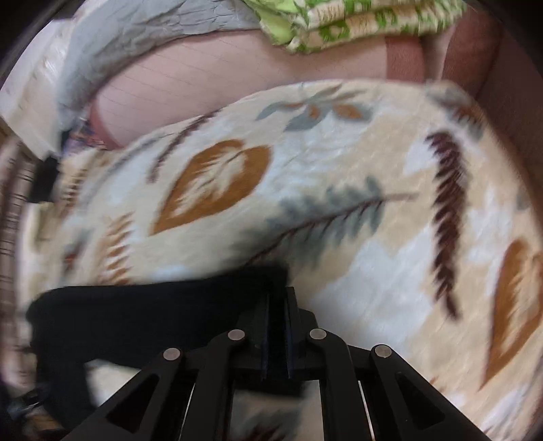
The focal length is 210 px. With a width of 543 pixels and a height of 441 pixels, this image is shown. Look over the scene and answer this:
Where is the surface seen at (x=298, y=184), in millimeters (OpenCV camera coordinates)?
(24, -54, 193)

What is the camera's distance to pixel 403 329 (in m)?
0.120

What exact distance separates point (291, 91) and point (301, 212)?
0.241m

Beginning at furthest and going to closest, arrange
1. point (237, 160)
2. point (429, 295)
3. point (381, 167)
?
1. point (237, 160)
2. point (381, 167)
3. point (429, 295)

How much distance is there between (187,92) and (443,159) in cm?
43.1

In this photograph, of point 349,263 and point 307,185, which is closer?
point 349,263

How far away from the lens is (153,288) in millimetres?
145

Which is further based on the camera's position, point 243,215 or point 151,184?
point 151,184

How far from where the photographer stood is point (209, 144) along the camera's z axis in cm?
25.9

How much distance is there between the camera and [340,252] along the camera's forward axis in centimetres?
15.4

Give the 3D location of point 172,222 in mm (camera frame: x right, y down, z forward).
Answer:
(-112, -21, 214)

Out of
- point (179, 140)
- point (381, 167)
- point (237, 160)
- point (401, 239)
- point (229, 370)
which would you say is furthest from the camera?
point (179, 140)

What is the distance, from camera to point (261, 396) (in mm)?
128

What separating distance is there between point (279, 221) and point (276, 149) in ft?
0.309

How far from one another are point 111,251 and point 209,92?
322mm

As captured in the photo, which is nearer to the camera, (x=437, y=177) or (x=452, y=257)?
(x=452, y=257)

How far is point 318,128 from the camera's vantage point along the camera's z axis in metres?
0.223

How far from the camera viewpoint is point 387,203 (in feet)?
0.545

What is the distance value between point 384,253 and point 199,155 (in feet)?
0.811

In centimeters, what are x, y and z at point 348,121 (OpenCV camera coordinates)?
(9.4, -14.8, 21.9)

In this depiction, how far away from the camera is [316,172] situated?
0.635 feet

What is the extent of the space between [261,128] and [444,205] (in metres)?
0.235

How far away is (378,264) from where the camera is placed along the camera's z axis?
0.472 ft
